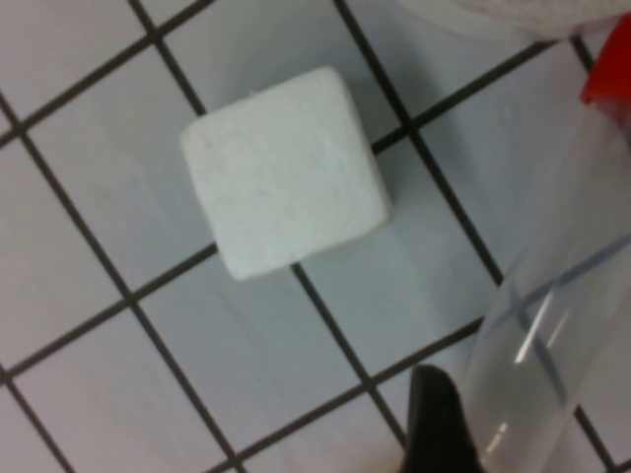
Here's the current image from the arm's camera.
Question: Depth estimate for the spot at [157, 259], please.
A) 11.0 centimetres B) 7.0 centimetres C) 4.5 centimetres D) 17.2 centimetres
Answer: D

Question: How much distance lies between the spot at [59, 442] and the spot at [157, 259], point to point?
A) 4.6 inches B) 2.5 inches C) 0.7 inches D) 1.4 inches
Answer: B

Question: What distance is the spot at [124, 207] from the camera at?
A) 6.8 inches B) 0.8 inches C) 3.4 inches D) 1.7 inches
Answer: A

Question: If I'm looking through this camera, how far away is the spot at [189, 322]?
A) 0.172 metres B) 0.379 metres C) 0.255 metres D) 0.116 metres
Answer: A

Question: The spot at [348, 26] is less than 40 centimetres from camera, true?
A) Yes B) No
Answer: A

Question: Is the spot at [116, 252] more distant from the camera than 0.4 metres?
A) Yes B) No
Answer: B

